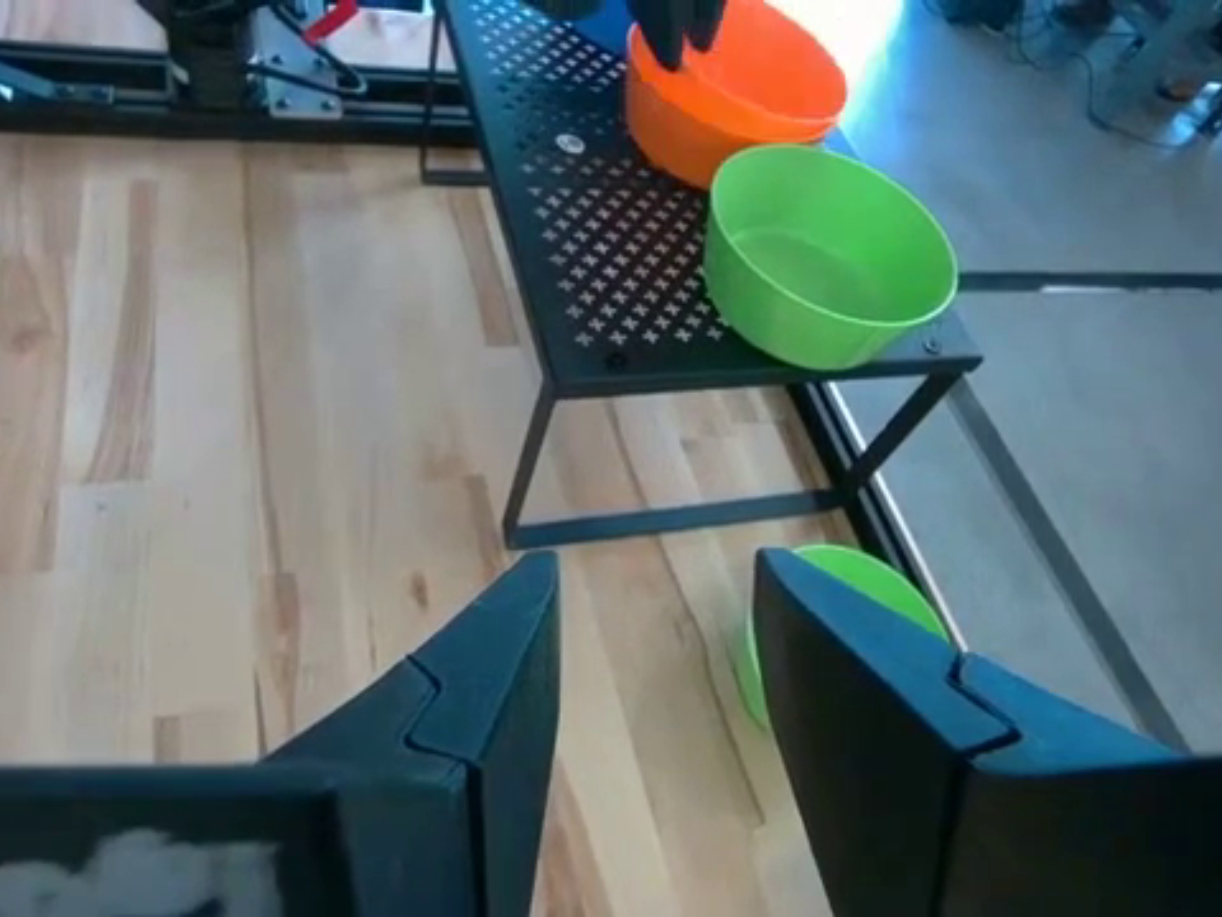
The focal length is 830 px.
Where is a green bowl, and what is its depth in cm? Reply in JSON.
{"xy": [831, 263], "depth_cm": 42.5}
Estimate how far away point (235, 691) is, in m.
0.388
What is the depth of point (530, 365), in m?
0.545
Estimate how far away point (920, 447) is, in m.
1.792
